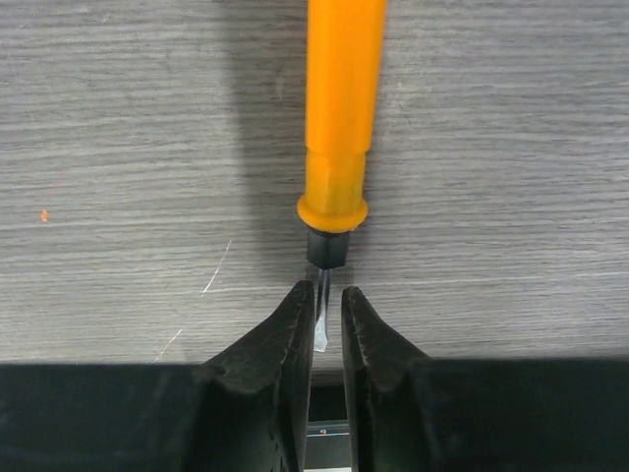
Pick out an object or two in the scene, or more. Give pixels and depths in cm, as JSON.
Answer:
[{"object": "orange-handled screwdriver", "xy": [341, 118], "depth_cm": 9.8}]

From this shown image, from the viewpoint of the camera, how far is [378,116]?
0.367 ft

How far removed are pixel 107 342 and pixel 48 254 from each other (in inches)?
1.91

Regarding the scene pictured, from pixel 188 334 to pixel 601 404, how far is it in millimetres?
159

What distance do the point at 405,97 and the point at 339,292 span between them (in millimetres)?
75

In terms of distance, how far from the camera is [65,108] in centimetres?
11.0

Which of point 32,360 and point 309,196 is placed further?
point 32,360

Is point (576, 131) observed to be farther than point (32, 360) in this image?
No

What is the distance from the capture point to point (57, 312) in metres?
0.160

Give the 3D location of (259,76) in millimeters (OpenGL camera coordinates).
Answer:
(-13, 39, -105)

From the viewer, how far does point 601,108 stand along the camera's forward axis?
11.0cm

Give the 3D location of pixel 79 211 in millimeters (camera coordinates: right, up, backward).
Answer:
(-71, 7, -131)

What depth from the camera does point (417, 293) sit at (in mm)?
157

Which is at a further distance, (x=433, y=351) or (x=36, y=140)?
(x=433, y=351)

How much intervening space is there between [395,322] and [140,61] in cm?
12.4

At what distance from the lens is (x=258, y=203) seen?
5.08 inches

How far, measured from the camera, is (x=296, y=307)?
115mm

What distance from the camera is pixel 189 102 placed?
10.9 centimetres
